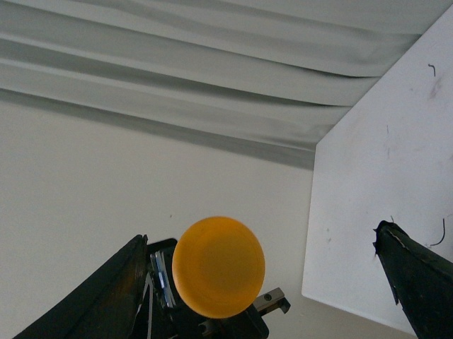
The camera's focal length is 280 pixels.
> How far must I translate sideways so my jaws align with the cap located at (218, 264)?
My estimate is 1.1 cm to the left.
